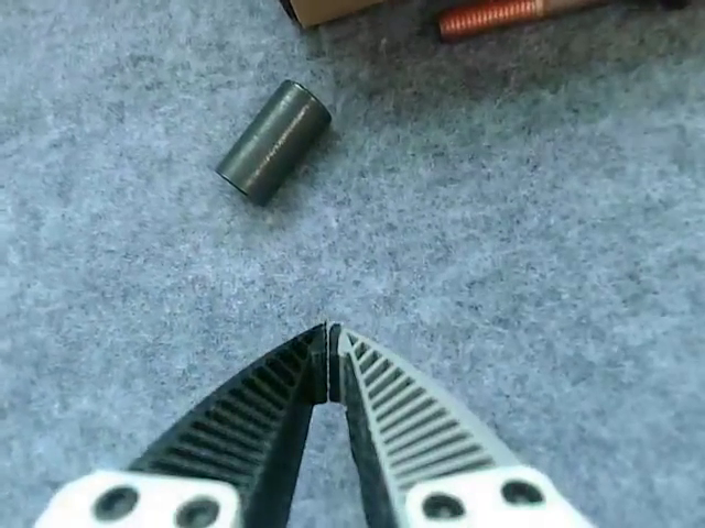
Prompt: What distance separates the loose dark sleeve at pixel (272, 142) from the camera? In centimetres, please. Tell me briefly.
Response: Around 13.9 centimeters.

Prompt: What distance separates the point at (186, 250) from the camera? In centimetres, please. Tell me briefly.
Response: Around 15.4 centimeters.

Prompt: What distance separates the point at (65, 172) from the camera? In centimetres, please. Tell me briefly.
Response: Around 16.4 centimeters.

